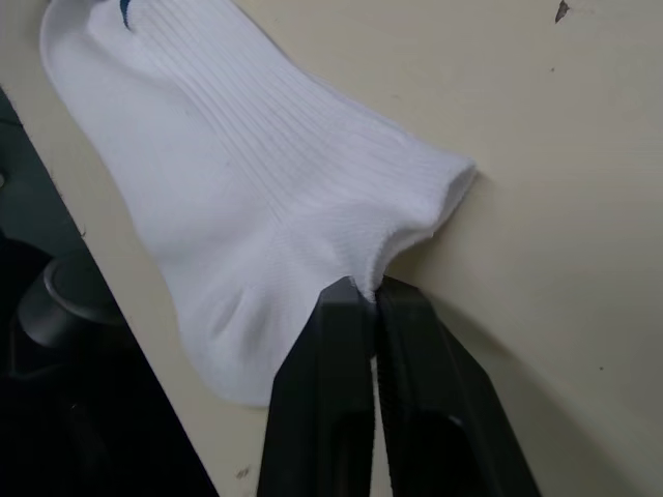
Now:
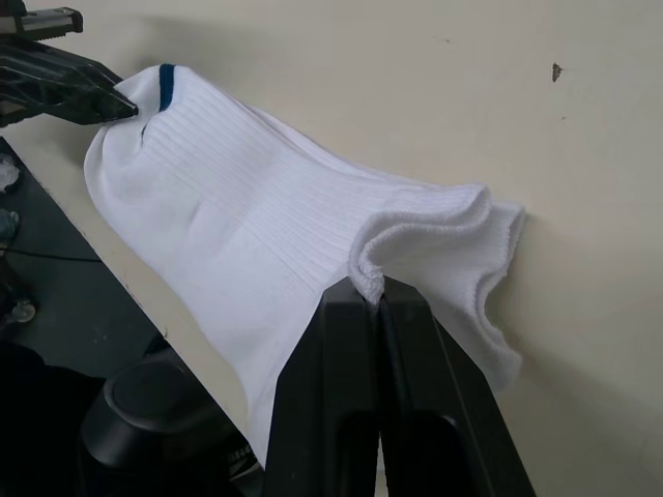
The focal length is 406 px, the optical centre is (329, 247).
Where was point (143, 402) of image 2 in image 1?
[83, 291]
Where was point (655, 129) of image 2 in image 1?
[648, 102]
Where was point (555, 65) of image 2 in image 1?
[563, 4]
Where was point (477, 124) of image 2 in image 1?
[457, 57]
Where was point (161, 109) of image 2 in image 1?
out of view
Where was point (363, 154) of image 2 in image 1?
[325, 67]
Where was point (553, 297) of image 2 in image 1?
[482, 267]
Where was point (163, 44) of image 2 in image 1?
out of view
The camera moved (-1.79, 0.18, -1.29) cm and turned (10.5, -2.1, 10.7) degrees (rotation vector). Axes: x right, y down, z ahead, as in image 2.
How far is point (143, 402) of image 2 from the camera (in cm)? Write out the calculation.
In image 1: (83, 291)
Lens distortion: small
With the camera's turn undone = (83, 291) rotated by (-10.5, 2.1, -10.7) degrees = (111, 412)
Parallax in x = 111 - 143 = -32 px
Pixels from centre = 111 - 329 = -218 px
Depth = (focal length * move right - pixels from centre * move ahead) / parallax = (406 * (-1.79) - (-218) * (-1.29)) / (-32) = (-726.74 - 281.22) / (-32) = -1007.96 / (-32) = 31.5 cm
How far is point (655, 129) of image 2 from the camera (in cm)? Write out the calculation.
In image 1: (648, 102)
Lens distortion: too large to triangulate
Estimated depth: about 11.8 cm
